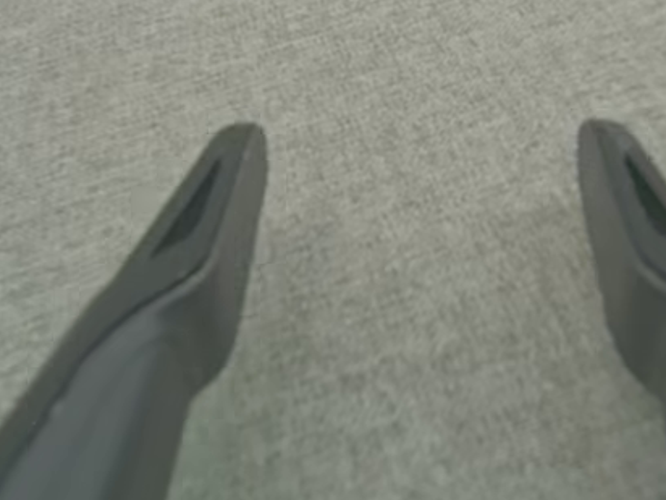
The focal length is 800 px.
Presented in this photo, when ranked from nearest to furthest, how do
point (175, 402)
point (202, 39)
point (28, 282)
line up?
point (175, 402)
point (28, 282)
point (202, 39)

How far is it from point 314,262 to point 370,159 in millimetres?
21

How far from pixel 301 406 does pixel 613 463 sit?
0.037 metres

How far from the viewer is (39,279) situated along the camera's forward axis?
0.124 metres

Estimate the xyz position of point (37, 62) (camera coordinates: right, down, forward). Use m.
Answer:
(-0.062, -0.039, 0.165)

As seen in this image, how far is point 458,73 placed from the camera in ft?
0.434

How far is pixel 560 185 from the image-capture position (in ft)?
0.370

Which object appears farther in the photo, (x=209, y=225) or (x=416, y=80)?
(x=416, y=80)

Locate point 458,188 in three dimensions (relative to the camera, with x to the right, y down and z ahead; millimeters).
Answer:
(19, -9, 116)

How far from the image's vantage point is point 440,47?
138 mm

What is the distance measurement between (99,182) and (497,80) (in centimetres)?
6.9

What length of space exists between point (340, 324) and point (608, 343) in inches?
1.33

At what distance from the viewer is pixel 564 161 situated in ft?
0.377

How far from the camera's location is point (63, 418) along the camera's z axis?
7.0 centimetres

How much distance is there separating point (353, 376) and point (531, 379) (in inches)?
0.86

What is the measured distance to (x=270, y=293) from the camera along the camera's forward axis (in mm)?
113

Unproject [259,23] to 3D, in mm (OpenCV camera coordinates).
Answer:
(-15, -46, 156)

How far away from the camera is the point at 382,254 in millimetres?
112

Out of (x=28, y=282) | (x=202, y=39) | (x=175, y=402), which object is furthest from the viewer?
(x=202, y=39)

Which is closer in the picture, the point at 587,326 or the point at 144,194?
the point at 587,326

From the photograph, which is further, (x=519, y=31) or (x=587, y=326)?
(x=519, y=31)

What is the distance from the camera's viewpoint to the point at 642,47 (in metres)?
0.126
